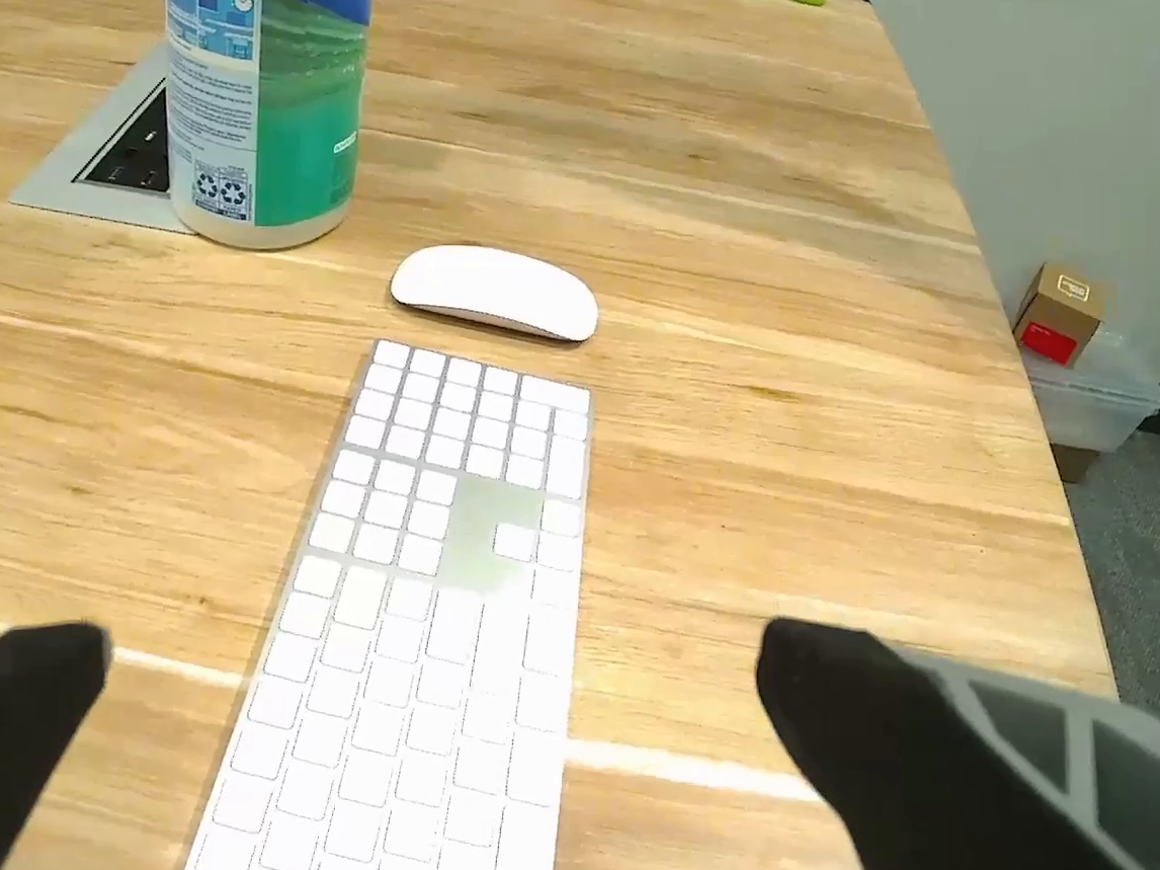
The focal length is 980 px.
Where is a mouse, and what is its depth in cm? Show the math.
Pixel: (462, 282)
Edges: (398, 266), (597, 310)
Apparent span = √((597 − 398)² + (310 − 266)²) = 204 px
True span ≈ 11.2 cm
Depth = focal length × true span / apparent span = 980 × 11.2 / 204 = 53.8 cm
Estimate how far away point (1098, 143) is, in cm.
143.6
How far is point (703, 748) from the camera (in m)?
0.356
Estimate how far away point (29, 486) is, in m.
0.410
